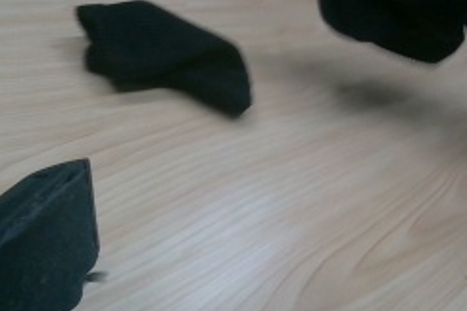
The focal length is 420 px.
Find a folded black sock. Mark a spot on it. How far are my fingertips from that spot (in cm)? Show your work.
Where the fingertips would meet: pixel (283, 193), depth ≈ 11.4 cm
Folded black sock: pixel (162, 52), depth ≈ 25.2 cm
Ahead = object depth − fingertip depth = 25.2 − 11.4 = 13.8 cm
Right of the fingertips ≈ -6.1 cm
Down from the fingertips ≈ -7.6 cm
Distance = √(ahead² + right² + down²) = √(13.8² + (-6.1)² + (-7.6)²) = 16.9 cm
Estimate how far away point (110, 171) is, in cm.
19.7
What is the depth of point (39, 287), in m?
0.071
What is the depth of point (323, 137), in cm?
27.0
